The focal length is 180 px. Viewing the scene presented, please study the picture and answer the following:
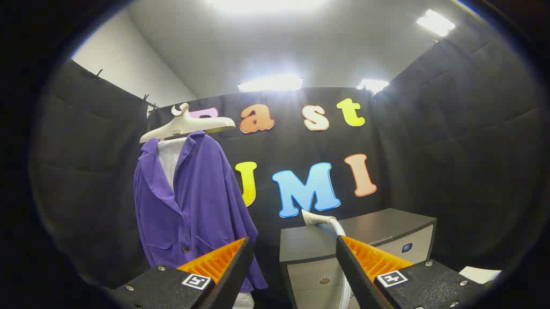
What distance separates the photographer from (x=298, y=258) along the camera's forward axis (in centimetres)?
37.7

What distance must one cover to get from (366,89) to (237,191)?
4.526 ft

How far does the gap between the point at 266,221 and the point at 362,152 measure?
75.7 centimetres

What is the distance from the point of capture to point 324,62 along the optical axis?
2.528 meters

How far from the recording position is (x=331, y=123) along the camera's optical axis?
111.2cm

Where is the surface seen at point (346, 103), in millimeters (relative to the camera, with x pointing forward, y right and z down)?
(1176, 518, -441)

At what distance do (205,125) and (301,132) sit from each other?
0.683 metres

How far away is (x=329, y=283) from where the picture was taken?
343mm

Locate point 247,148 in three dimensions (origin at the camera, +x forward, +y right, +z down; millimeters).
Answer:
(1062, -169, -46)

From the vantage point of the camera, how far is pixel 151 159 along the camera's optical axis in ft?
1.496

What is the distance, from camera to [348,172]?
97.5cm

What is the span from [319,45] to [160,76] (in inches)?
92.37

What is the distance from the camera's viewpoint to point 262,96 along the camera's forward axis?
3.965 ft

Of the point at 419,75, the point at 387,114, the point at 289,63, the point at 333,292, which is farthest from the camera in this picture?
the point at 289,63

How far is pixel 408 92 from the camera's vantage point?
79.1cm

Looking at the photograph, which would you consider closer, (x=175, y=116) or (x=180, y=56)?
(x=175, y=116)

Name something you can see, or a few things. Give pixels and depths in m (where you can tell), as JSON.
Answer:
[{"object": "purple jacket", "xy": [191, 205], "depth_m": 0.420}, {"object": "white hanger", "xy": [186, 124]}, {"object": "grey cabinet", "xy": [319, 264], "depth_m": 0.355}]

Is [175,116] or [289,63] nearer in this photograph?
[175,116]
